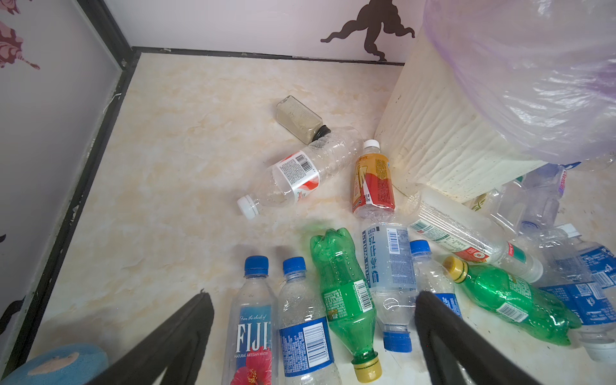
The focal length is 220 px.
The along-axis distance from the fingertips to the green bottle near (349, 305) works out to 10 centimeters.
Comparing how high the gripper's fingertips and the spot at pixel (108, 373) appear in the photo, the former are higher.
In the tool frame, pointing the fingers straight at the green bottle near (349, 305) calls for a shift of 4 centimeters to the right and 14 centimeters down.
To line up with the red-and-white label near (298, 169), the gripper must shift left.
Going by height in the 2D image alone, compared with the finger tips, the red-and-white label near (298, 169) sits higher.
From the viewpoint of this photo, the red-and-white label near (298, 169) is 31 centimeters away.
